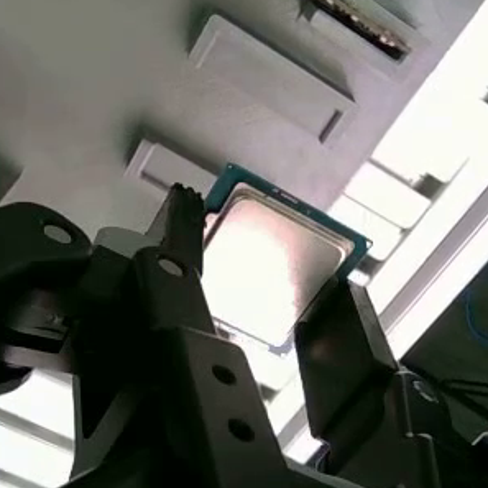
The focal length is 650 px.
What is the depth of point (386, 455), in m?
0.108
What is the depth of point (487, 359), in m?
1.329
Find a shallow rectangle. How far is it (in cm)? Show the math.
Pixel: (227, 51)
Edge pixels: (200, 36), (345, 123)
Size in pixels = √((345 − 200)² + (123 − 36)²) = 169 px
Real size ≈ 5.7 cm
Distance = focal length × real size ÷ size in pixels = 650 × 5.7 ÷ 169 = 21.9 cm
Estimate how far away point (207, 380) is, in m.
0.088
